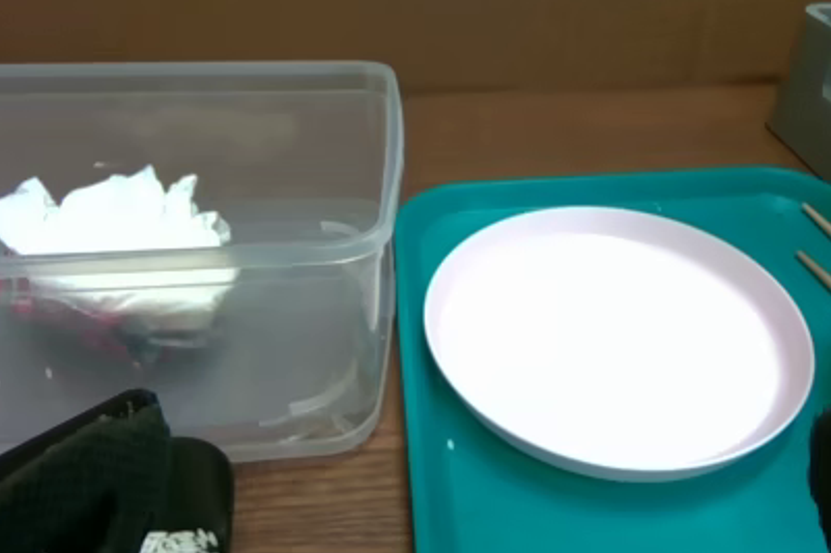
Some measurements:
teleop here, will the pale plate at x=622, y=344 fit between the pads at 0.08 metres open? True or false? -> false
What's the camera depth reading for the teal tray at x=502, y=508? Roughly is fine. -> about 0.26 metres
